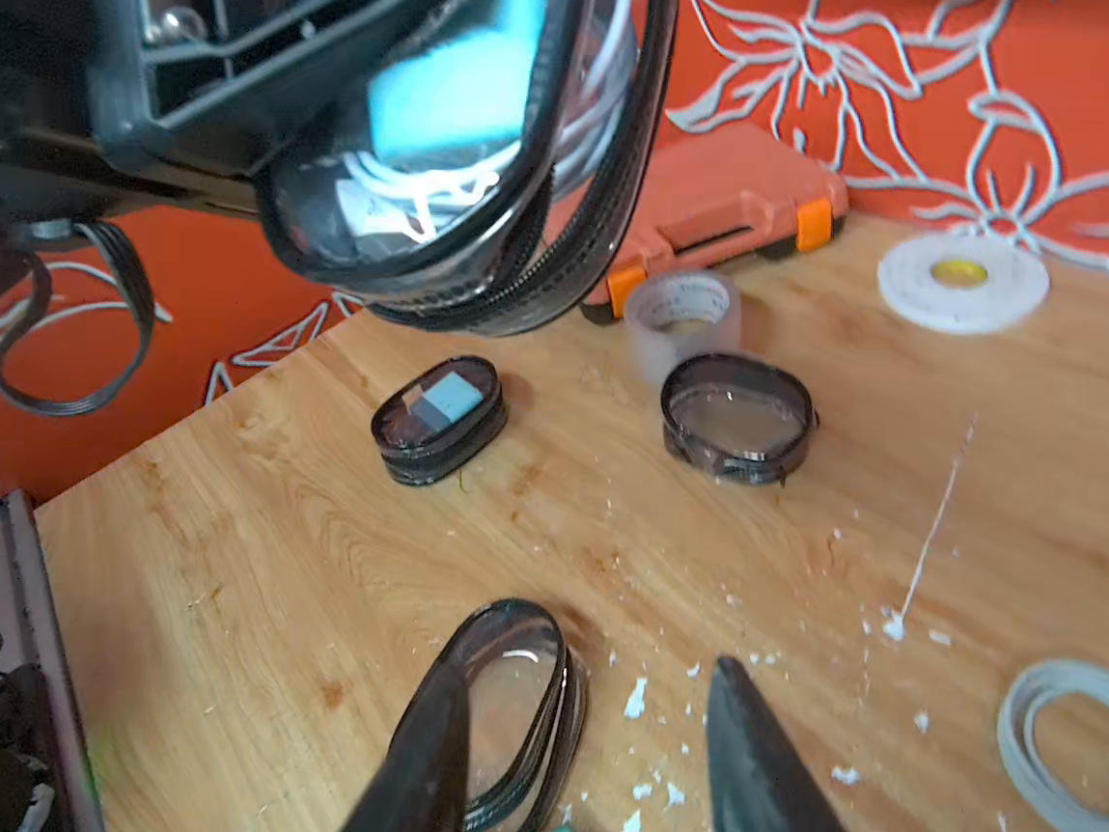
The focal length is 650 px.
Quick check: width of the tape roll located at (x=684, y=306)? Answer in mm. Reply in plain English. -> The true width of the tape roll located at (x=684, y=306) is 95 mm.
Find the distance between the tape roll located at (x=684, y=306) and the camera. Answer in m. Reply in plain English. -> From where the picture was taken, the tape roll located at (x=684, y=306) is about 0.542 m away.
